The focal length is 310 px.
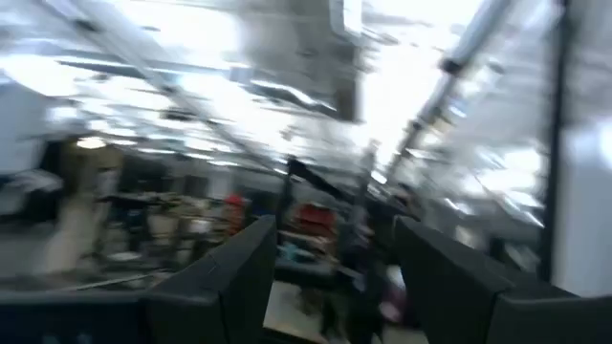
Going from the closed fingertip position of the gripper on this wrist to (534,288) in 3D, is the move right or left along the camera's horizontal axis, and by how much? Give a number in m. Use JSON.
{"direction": "right", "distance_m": 0.033}

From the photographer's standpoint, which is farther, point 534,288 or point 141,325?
point 534,288

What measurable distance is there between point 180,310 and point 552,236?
0.816 meters

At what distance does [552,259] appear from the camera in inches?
25.70

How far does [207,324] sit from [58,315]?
21mm

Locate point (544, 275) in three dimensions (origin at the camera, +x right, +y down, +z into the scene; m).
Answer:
(0.497, 0.212, 0.645)

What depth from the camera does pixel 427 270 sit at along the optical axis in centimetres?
8.1

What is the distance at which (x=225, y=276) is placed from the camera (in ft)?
0.211

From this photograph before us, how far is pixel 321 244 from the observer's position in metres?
1.182

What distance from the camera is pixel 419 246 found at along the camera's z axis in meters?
0.086

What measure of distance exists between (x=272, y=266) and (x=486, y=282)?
0.059 metres

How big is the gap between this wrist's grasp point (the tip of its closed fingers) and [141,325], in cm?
7.9

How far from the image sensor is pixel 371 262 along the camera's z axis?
0.431m

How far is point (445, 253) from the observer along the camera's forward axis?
74 mm

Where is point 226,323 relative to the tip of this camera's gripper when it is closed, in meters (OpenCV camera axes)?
(-0.026, 0.010, -0.050)

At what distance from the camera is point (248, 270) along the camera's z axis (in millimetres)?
72

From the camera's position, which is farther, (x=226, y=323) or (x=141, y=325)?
(x=226, y=323)

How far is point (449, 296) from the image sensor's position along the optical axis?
2.80 inches

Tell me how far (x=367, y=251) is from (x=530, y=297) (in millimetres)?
400

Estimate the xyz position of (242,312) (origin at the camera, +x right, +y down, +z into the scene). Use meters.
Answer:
(-0.015, 0.031, 0.069)

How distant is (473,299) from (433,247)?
0.058 ft

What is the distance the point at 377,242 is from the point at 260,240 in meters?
0.379

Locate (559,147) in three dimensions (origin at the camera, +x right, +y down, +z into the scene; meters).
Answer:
(0.556, -0.061, 0.678)
